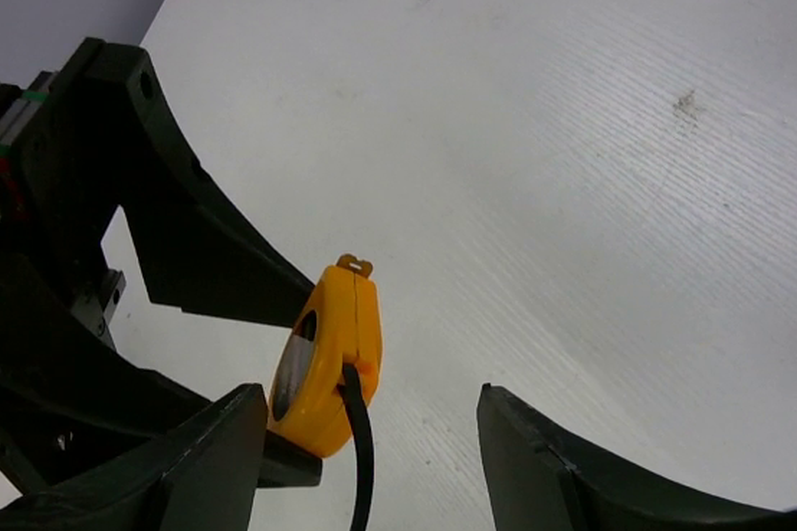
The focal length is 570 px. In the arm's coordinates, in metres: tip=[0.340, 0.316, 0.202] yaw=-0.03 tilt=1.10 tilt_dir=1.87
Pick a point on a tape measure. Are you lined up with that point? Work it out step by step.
Tape measure: at (331, 356)
Going straight down, the gripper lands at: (563, 397)
Offset right in the picture ≈ -0.020 m
Offset up in the picture ≈ 0.012 m
Picture right, in the arm's axes = (cos(yaw), sin(yaw)) = (cos(-0.03), sin(-0.03)) = (1.000, -0.030)
Picture up, in the arm's axes = (-sin(yaw), cos(yaw)) = (0.030, 1.000)
Move = offset right × picture right + offset up × picture up = -0.020 × (1.000, -0.030) + 0.012 × (0.030, 1.000) = (-0.020, 0.013) m
Goal = tip + move = (0.340, 0.316) + (-0.020, 0.013) = (0.320, 0.329) m
Distance to move = √((-0.020)² + 0.013²) = 0.024 m
Lined up (within 0.02 m)? 0.024 ≥ 0.02, so no
